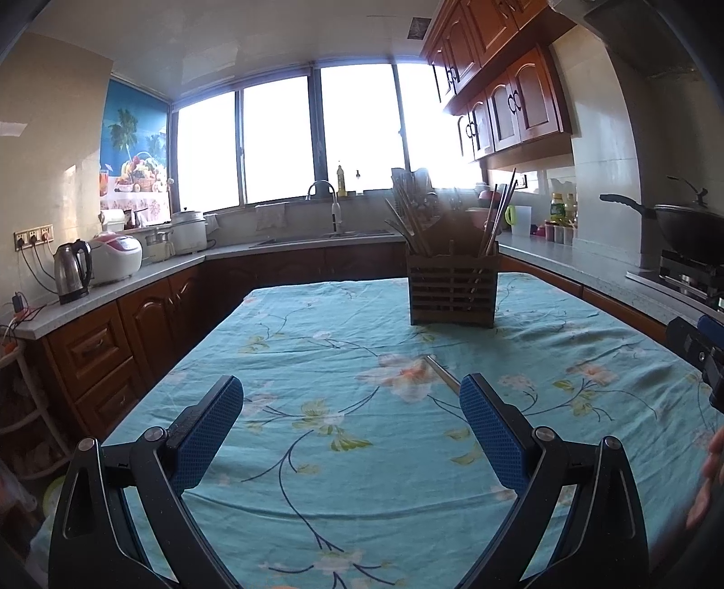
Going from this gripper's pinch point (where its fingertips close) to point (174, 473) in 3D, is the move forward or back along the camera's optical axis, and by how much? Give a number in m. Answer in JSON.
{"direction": "back", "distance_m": 0.076}

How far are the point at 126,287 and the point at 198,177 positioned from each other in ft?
5.178

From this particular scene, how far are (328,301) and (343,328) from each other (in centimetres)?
15.1

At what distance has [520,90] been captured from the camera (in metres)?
0.826

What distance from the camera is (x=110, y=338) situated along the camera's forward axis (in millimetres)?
717

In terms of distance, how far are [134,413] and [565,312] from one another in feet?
2.268

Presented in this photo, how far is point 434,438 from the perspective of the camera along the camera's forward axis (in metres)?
0.209

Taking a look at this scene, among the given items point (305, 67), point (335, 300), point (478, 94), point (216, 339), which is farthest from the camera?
point (305, 67)

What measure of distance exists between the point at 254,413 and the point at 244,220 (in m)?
1.911

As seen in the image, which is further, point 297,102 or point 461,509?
point 297,102

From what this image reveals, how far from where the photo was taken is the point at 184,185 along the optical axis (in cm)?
200.1

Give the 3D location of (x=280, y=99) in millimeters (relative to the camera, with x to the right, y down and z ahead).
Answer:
(-557, -1613, 1817)

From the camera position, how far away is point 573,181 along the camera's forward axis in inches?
37.05

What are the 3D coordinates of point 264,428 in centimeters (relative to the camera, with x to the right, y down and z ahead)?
(-8.0, 12.4, 23.6)

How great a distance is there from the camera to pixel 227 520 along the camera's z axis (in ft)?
0.441

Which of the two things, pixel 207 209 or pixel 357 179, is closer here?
pixel 357 179

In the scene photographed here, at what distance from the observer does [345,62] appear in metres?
1.672

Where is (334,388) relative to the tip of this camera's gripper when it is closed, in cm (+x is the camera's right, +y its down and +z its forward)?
(-1.6, 6.6, 16.7)

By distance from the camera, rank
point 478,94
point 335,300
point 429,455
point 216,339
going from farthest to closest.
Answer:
point 478,94 → point 335,300 → point 216,339 → point 429,455

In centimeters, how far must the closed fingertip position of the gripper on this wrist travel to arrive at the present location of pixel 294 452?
13.0

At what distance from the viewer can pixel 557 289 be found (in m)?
0.543

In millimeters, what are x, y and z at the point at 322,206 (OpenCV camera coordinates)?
(-181, -628, 1859)

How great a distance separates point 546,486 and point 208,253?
1.813m

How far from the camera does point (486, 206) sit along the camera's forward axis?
64.62 inches

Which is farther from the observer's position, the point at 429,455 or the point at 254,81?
the point at 254,81

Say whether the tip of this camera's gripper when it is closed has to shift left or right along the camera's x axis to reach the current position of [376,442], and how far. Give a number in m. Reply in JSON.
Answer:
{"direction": "right", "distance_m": 0.024}

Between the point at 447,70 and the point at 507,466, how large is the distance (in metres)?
2.041
